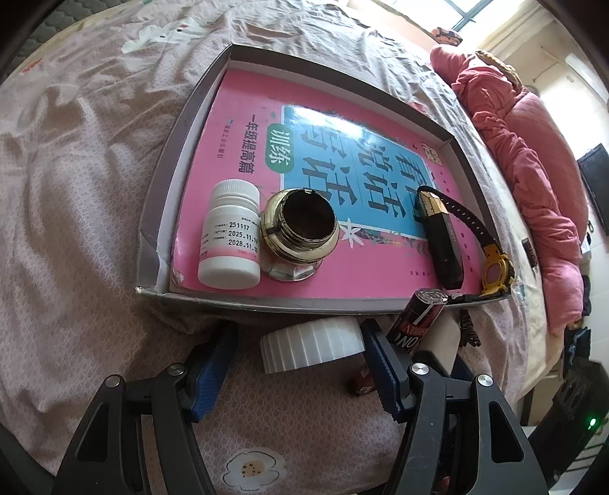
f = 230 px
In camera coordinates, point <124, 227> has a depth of 10.1 cm.
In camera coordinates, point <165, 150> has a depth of 8.9 cm.
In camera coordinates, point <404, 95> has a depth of 31.6 cm.
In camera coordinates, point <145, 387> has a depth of 6.4 cm.
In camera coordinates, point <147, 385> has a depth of 6.5 cm.
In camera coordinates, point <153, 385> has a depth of 6.1 cm.
